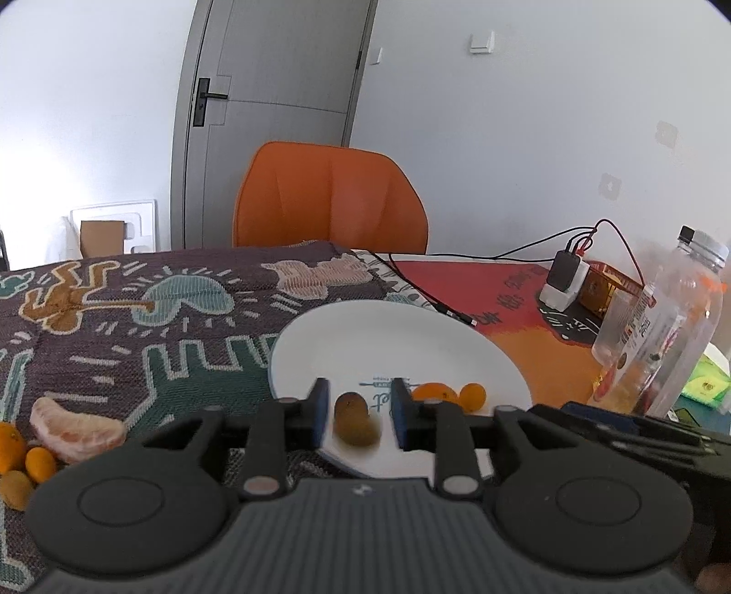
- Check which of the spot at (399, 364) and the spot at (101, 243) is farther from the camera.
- the spot at (101, 243)
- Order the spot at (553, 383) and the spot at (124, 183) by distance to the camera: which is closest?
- the spot at (553, 383)
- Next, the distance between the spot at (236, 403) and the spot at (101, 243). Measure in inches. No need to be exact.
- 60 inches
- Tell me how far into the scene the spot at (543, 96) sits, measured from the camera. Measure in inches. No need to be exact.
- 27 inches
